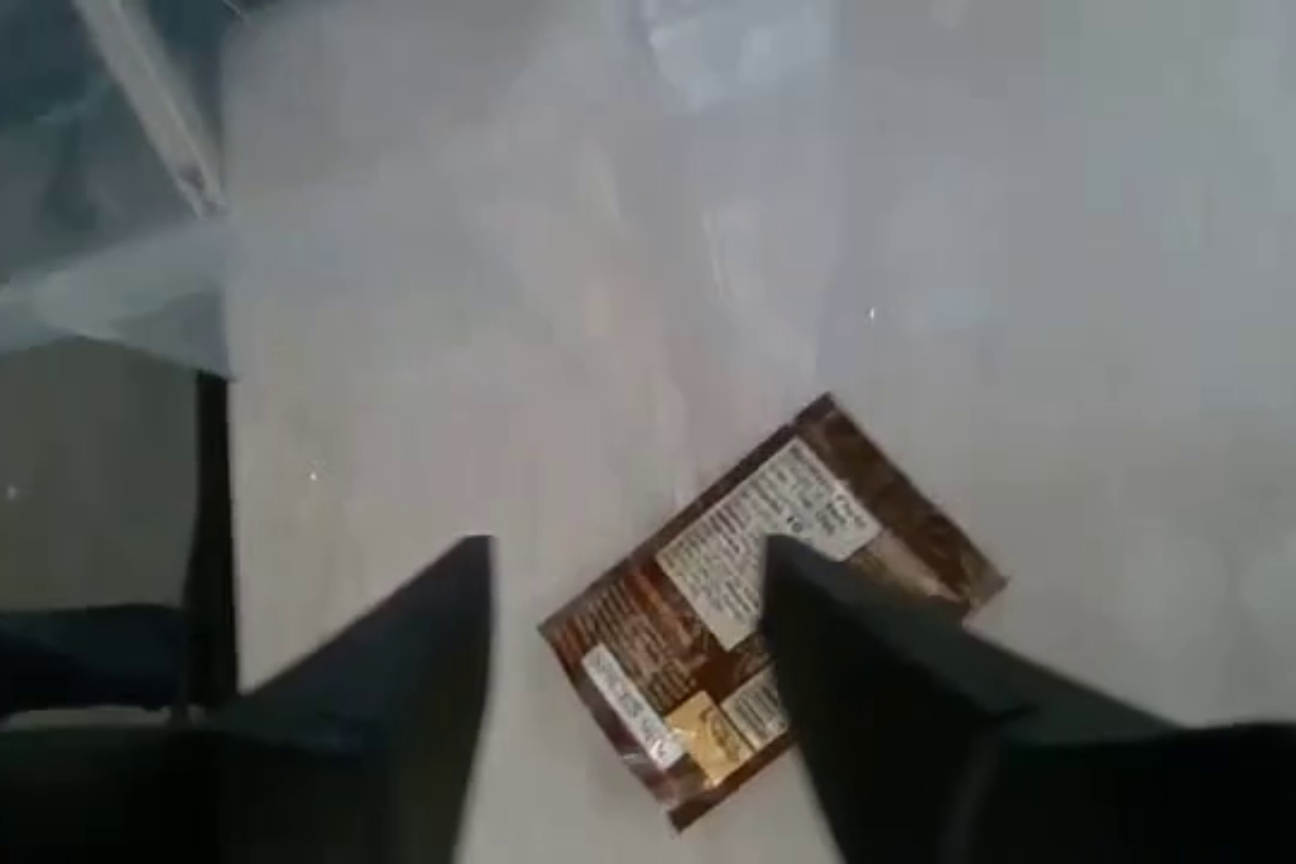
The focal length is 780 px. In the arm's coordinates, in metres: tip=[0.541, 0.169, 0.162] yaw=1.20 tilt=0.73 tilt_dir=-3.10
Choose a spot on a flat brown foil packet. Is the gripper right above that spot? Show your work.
Flat brown foil packet: pixel (721, 577)
Spot straight below the gripper: (761, 624)
Gap right in the picture ≈ -0.012 m
Gap up in the picture ≈ 0.016 m
Picture right, in the arm's axes = (cos(yaw), sin(yaw)) = (cos(1.20), sin(1.20)) = (0.362, 0.932)
Picture up, in the arm's axes = (-sin(yaw), cos(yaw)) = (-0.932, 0.362)
Move = gap right * picture right + gap up * picture up = -0.012 * (0.362, 0.932) + 0.016 * (-0.932, 0.362) = (-0.019, -0.005) m
Goal = tip + move = (0.541, 0.169) + (-0.019, -0.005) = (0.522, 0.164) m
Distance to move = sqrt((-0.019)^2 + (-0.005)^2) = 0.01965 m
Lined up (within 0.02 m)? 0.01965 < 0.02, so yes
